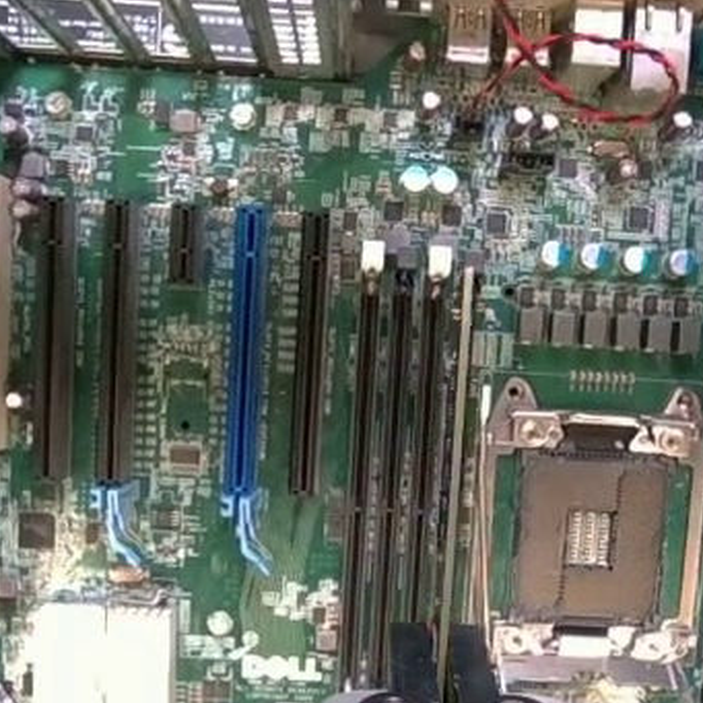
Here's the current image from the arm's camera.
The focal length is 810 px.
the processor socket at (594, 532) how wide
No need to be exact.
about 48 millimeters
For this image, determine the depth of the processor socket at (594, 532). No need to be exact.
about 269 millimeters
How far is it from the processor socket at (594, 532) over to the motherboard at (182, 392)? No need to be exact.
about 143 millimeters
